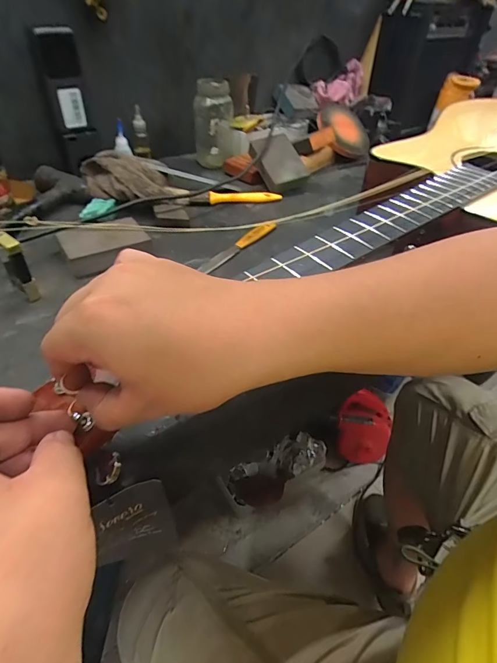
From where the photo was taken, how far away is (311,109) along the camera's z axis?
0.799 meters

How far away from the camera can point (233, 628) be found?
360 millimetres

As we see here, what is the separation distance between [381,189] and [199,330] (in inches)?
15.26

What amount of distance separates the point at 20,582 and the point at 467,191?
0.493 m

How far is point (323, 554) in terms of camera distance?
3.086 feet

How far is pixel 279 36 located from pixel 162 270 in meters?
0.812

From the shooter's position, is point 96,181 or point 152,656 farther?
point 96,181

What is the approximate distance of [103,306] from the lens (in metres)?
0.191

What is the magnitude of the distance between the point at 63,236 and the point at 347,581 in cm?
95.2

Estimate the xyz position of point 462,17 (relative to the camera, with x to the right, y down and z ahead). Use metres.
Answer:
(0.428, -0.629, 0.767)

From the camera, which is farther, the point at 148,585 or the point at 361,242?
the point at 148,585

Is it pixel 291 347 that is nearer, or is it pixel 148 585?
pixel 291 347

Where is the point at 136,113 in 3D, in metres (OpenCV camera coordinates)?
(-0.196, -0.382, 0.671)

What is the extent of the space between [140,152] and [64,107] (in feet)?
0.506

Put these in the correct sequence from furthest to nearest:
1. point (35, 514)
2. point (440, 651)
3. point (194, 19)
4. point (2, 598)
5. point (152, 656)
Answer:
point (194, 19)
point (152, 656)
point (440, 651)
point (35, 514)
point (2, 598)

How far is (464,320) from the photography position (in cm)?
24.8

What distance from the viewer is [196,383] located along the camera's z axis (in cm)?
20.4

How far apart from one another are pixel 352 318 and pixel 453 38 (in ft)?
3.040

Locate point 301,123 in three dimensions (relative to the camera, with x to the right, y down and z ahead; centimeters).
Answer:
(11.1, -43.4, 79.8)

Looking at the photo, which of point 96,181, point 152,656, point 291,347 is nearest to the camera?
point 291,347

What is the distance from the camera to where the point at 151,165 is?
608 millimetres

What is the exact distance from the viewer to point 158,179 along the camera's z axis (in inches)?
23.53

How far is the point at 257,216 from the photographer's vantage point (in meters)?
0.589
